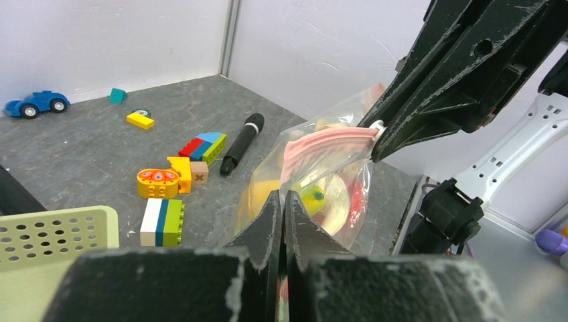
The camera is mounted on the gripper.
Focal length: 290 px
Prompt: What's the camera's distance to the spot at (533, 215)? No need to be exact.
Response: about 27 inches

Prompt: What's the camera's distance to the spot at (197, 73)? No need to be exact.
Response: about 36 inches

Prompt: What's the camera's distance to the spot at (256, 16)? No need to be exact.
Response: about 35 inches

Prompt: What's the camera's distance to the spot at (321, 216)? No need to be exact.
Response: about 6 inches

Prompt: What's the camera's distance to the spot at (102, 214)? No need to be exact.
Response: about 13 inches

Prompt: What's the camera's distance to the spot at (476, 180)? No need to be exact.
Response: about 18 inches

